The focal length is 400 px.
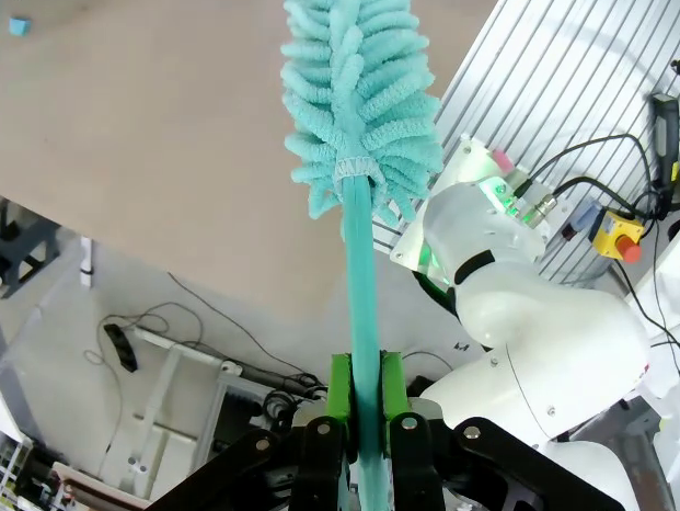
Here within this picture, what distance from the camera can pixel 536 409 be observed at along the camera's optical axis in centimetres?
30.1

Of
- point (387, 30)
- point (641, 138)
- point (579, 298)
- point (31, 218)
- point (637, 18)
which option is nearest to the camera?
point (387, 30)

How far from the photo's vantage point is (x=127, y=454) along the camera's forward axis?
111.59 inches

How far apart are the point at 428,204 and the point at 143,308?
164.6 cm

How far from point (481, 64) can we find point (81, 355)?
2557 millimetres

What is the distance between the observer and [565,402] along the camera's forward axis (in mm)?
289

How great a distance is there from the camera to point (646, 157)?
533mm

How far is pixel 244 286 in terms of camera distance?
21.62 inches

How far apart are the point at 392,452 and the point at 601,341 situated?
0.286m

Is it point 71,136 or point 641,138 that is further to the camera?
point 641,138

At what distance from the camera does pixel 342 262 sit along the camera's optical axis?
1.706ft

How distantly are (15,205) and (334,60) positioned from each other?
6.775ft

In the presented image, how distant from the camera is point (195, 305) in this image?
5.754 ft

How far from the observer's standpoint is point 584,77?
1.577 feet

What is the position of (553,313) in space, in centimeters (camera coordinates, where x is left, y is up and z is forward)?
(-20.0, -5.3, 33.4)

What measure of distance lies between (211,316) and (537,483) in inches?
72.44

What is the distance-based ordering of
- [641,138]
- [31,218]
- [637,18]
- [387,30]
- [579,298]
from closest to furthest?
1. [387,30]
2. [579,298]
3. [637,18]
4. [641,138]
5. [31,218]

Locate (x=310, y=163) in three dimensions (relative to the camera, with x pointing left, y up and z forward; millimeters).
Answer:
(11, 35, 151)

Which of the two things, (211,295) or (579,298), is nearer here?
(579,298)

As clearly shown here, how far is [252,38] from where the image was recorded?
366 millimetres

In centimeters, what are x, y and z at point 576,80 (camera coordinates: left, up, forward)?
(-35.6, 26.6, 48.6)

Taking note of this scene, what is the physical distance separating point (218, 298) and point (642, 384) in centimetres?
161.0

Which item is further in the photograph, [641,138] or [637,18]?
[641,138]
